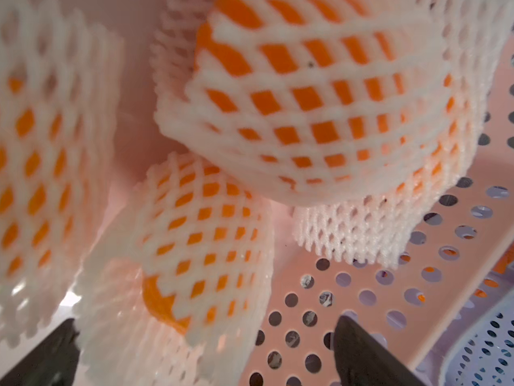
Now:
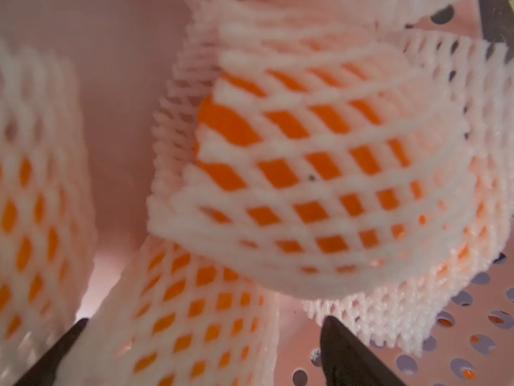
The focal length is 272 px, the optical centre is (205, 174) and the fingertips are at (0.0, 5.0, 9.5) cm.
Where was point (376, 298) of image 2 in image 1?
[359, 217]
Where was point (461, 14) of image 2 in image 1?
out of view
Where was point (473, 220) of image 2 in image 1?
[446, 137]
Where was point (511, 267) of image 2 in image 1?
[475, 189]
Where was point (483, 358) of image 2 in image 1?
[451, 267]
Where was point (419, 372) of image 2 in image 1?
[397, 283]
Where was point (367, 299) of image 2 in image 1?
[352, 220]
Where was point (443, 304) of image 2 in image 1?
[417, 220]
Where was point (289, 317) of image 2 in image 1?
[281, 249]
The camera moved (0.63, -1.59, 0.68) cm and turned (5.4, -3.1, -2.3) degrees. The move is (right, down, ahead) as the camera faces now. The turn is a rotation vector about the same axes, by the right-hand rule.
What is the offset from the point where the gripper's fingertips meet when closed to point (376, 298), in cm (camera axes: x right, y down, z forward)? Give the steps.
Match in image 1: (359, 217)
Lens distortion: small, but non-square pixels can throw off triangulation
Depth ≈ 12.3 cm
Right of the camera ≈ 7.7 cm
Down from the camera ≈ 5.2 cm
From the fingertips = (right, down, depth) - fingertips = (7.7, 5.2, 12.3) - (0.0, 5.0, 9.5) = (7.7, 0.2, 2.8) cm
Is that point where the fingertips would close? no
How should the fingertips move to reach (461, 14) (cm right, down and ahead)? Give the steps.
Match in image 1: out of view, so can't triangulate
Depth ≈ 11.0 cm
Right of the camera ≈ 10.4 cm
Down from the camera ≈ -6.1 cm
From the fingertips = (right, down, depth) - fingertips = (10.4, -6.1, 11.0) - (0.0, 5.0, 9.5) = (10.4, -11.1, 1.5) cm
Is that point where the fingertips would close? no
